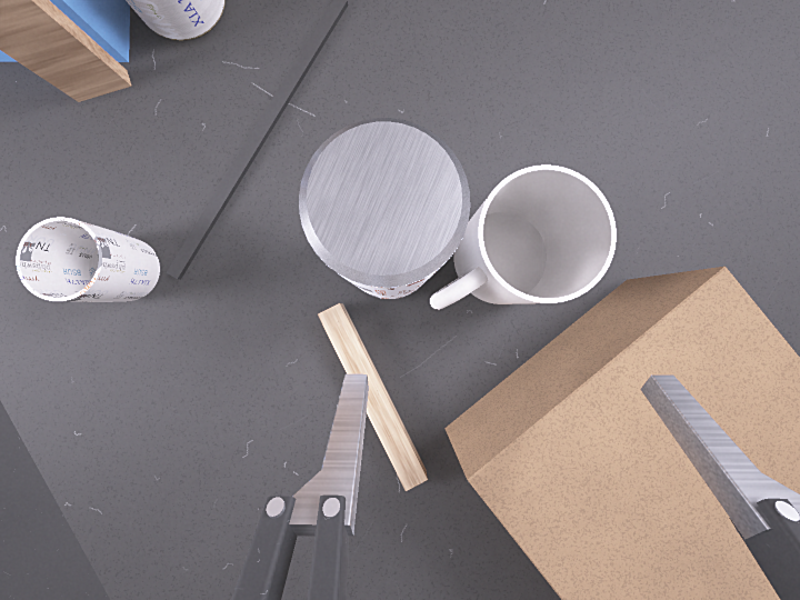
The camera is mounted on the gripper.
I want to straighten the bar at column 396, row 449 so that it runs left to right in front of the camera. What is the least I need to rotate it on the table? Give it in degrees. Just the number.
63

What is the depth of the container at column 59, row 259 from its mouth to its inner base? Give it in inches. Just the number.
1.6

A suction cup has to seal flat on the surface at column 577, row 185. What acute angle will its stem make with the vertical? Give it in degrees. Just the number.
88

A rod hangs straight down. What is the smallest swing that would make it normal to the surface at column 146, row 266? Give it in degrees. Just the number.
87

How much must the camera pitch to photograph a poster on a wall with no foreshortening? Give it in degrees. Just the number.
88

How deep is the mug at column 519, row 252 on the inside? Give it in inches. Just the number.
2.7

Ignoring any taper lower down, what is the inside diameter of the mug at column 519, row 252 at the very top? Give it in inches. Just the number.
2.7

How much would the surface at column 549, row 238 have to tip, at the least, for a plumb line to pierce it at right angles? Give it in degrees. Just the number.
88

